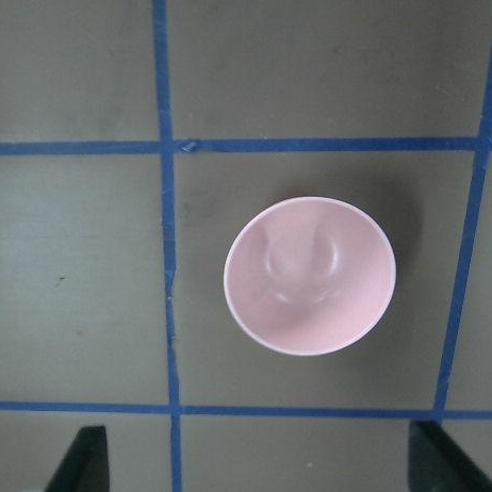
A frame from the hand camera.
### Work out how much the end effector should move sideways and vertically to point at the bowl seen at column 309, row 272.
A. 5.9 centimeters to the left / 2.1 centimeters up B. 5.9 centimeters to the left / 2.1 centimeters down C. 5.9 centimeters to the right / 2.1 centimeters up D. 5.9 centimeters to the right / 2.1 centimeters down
C.

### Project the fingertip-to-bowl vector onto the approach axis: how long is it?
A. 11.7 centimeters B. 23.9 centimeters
B.

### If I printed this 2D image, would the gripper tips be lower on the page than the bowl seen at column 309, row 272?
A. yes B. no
A.

